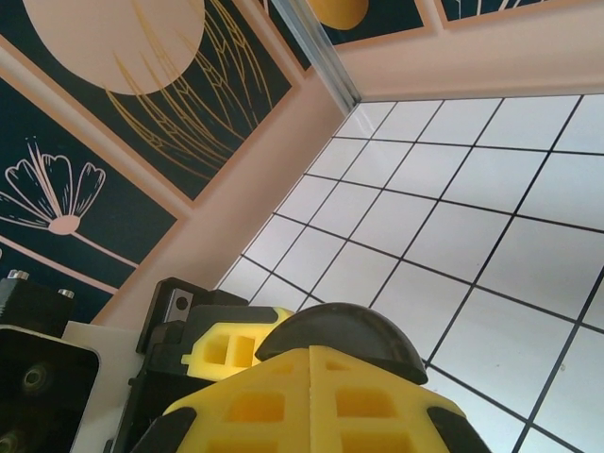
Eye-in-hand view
- sensor-to-pixel (424, 381) distance: 9.0 cm
- pixel (382, 252) / pixel (177, 109) distance: 42.0 cm
- pixel (20, 232) ↔ pixel (348, 25) distance: 64.3 cm
- 3D dist pixel (424, 381) to pixel (444, 179): 47.9 cm
- pixel (25, 403) depth from viewpoint: 10.5 cm
- nearer the camera, pixel (348, 25) or pixel (20, 232): Pixel (20, 232)
- depth to pixel (177, 109): 63.6 cm
- pixel (382, 252) depth estimate: 50.9 cm
